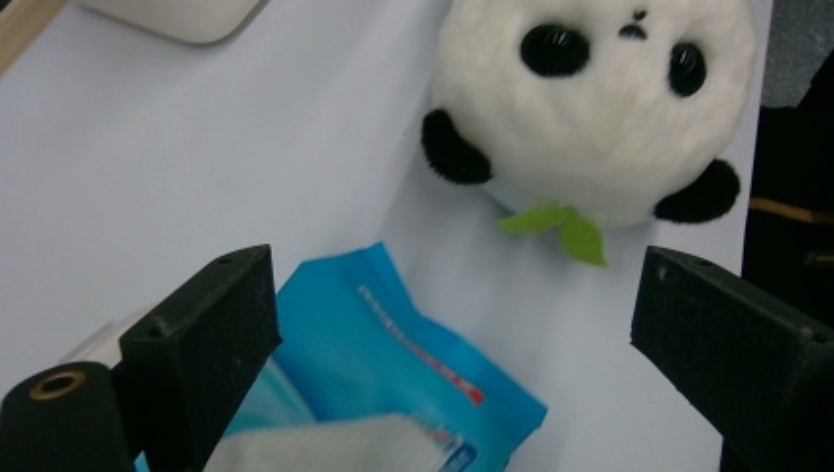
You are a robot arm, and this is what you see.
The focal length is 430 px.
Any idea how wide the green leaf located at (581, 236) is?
Roughly 0.8 inches

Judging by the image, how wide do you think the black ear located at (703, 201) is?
Roughly 0.7 inches

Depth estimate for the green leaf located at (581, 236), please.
Roughly 7.8 inches

